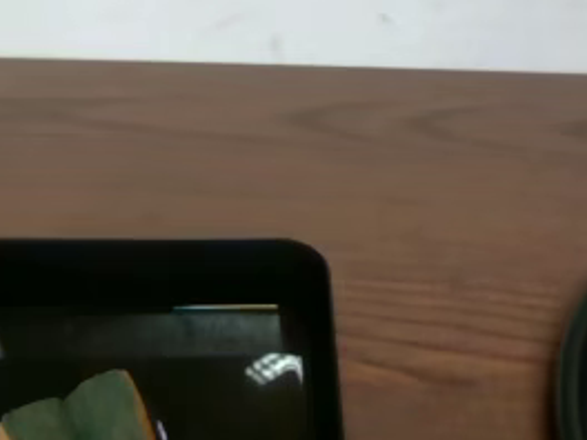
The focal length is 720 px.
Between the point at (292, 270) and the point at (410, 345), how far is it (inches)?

2.6 in

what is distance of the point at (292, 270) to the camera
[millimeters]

337 mm

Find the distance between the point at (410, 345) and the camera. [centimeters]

34.1 cm

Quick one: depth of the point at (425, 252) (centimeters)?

40.0 cm

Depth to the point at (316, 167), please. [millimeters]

473 mm

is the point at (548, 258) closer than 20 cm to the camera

no

